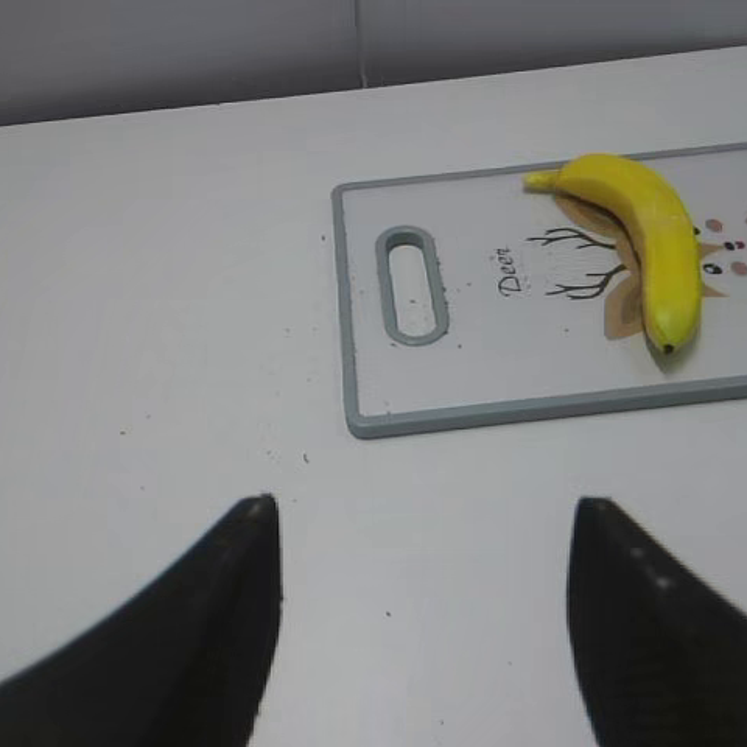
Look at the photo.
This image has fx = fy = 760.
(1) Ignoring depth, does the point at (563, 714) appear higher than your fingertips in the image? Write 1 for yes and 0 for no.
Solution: 0
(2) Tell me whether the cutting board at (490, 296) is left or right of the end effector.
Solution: right
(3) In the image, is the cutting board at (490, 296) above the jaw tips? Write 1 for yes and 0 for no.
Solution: 1
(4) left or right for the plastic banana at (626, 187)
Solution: right
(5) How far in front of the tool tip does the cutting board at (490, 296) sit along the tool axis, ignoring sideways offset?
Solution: 361 millimeters
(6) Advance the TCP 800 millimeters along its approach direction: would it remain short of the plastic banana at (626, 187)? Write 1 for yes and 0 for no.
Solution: 0
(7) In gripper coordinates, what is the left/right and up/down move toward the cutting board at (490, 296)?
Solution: right by 46 millimeters, down by 63 millimeters
